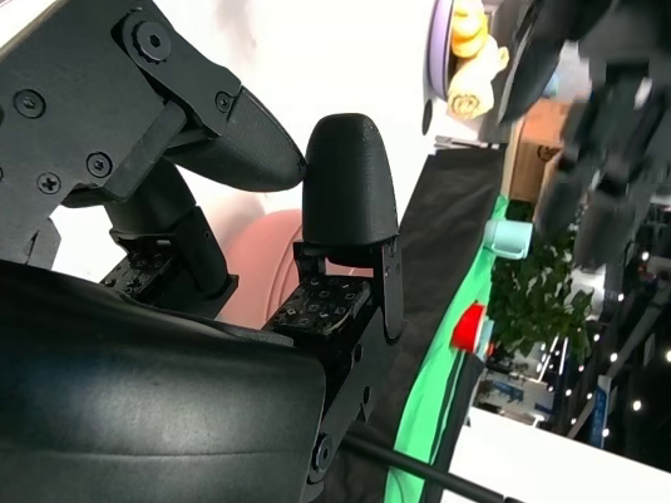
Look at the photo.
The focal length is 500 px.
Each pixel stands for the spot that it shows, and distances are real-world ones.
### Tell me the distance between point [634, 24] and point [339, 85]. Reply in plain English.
The distance from point [634, 24] to point [339, 85] is 29.8 cm.

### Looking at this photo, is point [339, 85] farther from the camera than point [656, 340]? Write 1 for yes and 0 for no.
0

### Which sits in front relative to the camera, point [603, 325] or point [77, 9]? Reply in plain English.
Comparing point [603, 325] and point [77, 9], the smaller distance from the camera belongs to point [77, 9].

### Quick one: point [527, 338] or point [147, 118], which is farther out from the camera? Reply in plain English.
When point [147, 118] and point [527, 338] are compared by camera distance, the farther is point [527, 338].

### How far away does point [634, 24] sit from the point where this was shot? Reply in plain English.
The z-distance from the camera to point [634, 24] is 22.1 cm.

